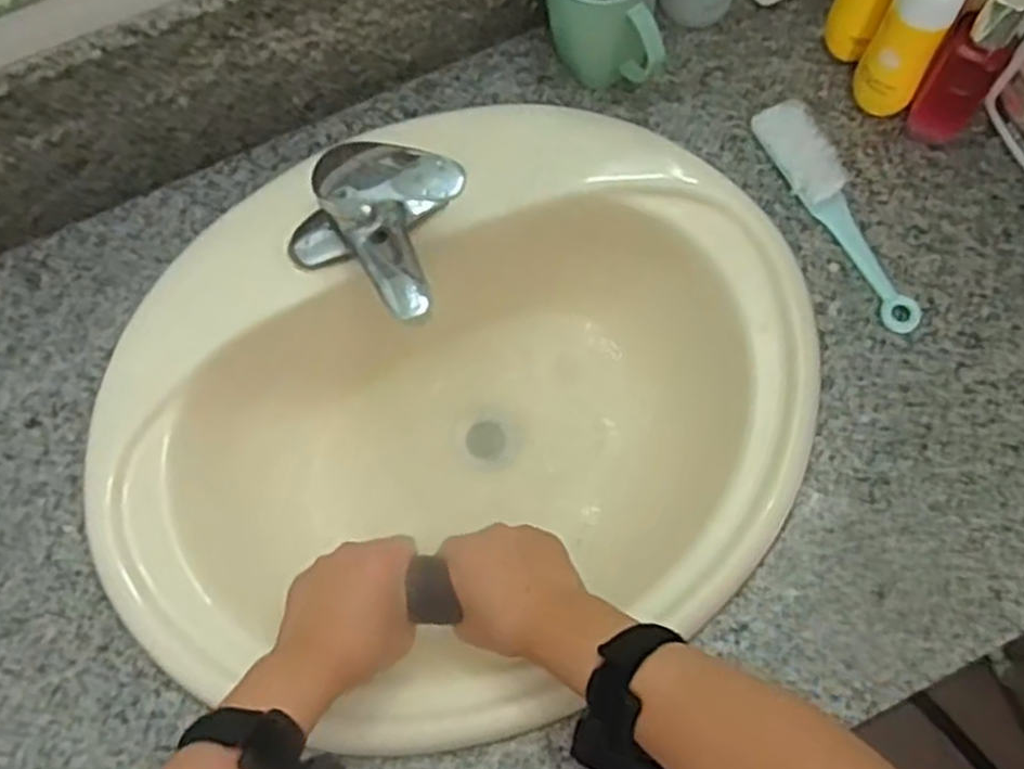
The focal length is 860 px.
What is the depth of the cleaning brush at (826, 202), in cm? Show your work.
Edge pixels: (771, 105), (918, 326)
Physical size across the view ≈ 20.7 cm
Size in the image = √((918 − 771)² + (326 − 105)²) = 265 px
Distance = focal length × physical size / size in the image = 860 × 20.7 / 265 = 67.2 cm
